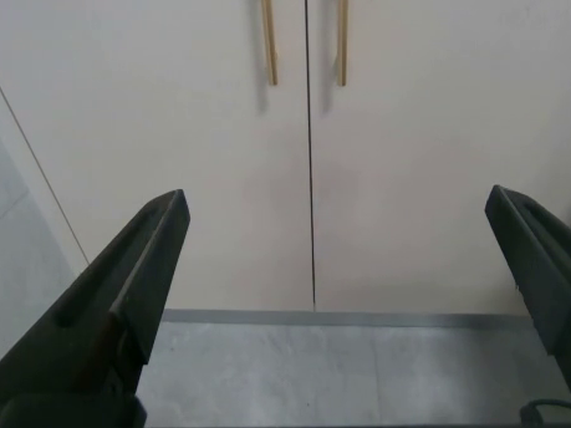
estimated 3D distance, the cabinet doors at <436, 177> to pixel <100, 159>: 45 cm.
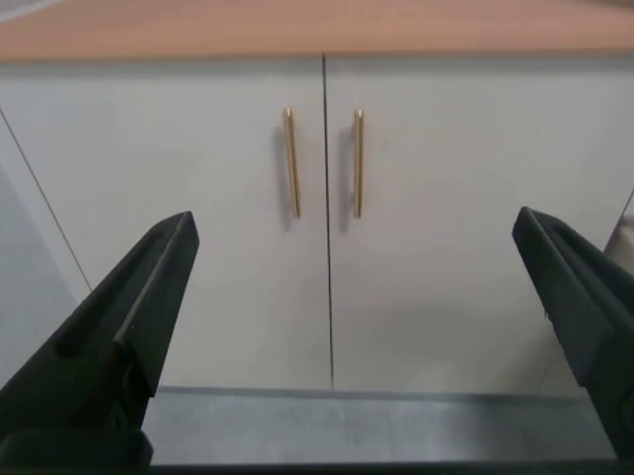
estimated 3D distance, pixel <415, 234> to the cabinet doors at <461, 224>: 6 cm.
